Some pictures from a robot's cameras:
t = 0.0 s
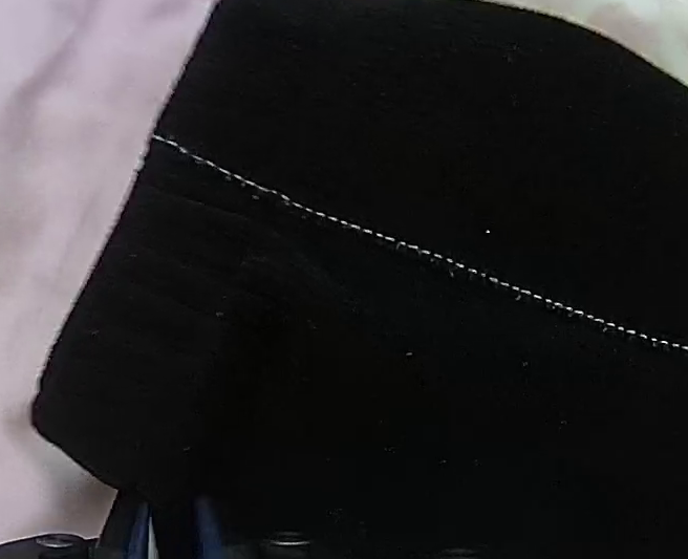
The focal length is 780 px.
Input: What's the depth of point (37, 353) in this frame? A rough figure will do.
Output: Estimated at 172mm.
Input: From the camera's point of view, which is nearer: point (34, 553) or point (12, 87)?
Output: Point (34, 553) sits closer.
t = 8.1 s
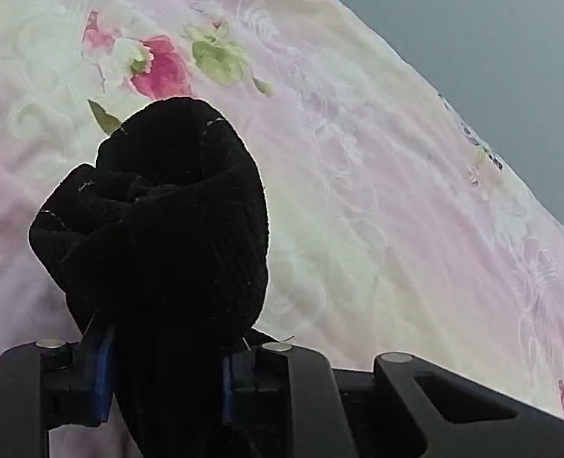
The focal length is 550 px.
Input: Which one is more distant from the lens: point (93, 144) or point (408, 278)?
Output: That's point (408, 278).
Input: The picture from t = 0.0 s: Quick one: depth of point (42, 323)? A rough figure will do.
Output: About 176mm.
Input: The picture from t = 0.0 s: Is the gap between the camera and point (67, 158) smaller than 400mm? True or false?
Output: True
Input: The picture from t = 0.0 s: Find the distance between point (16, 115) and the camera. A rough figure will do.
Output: Close to 198mm.
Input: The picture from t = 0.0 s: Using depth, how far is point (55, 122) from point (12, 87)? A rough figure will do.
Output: I'd say 18mm.
